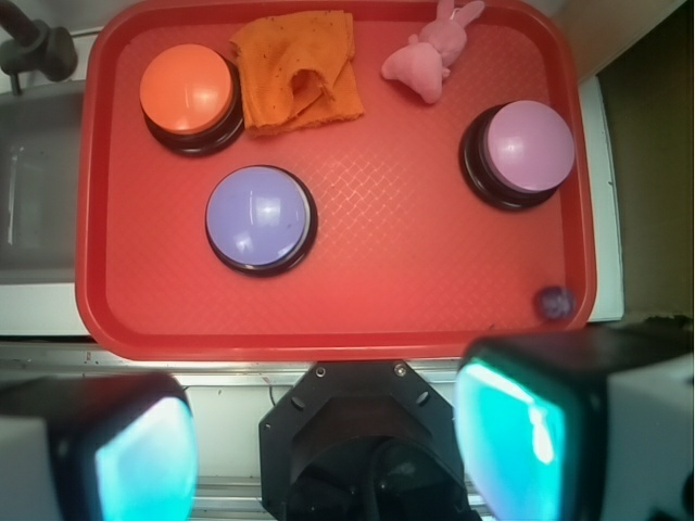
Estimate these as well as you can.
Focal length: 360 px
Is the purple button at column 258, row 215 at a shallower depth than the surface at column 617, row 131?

yes

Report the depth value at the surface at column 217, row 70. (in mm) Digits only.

265

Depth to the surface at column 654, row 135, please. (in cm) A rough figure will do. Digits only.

25

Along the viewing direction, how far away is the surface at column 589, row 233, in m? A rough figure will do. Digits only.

0.28

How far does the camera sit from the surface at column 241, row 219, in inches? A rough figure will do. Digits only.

10

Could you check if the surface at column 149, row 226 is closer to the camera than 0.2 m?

no

